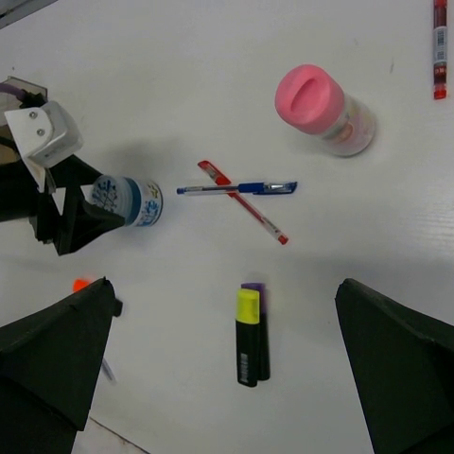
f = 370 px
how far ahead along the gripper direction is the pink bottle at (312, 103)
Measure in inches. In the gripper's forward direction, the gap from the tips to the pink bottle at (312, 103) measures 5.7 inches.
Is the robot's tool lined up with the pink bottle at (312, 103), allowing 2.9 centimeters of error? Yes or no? no
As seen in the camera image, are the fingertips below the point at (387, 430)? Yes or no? No.
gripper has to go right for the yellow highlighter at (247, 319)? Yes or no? yes
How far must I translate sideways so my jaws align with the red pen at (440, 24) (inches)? For the fingers to line up with the red pen at (440, 24), the hand should shift 7.0 inches to the right.
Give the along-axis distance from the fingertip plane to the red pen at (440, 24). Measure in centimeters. The forward distance from the fingertips along the tool axis to the red pen at (440, 24) is 24.8 centimeters.
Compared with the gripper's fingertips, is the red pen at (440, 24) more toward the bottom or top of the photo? The red pen at (440, 24) is nearer the top of the photo than the gripper's fingertips.
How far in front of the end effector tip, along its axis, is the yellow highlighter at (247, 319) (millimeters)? The yellow highlighter at (247, 319) lies ahead of the gripper tips, along the gripper axis, by 103 millimeters.
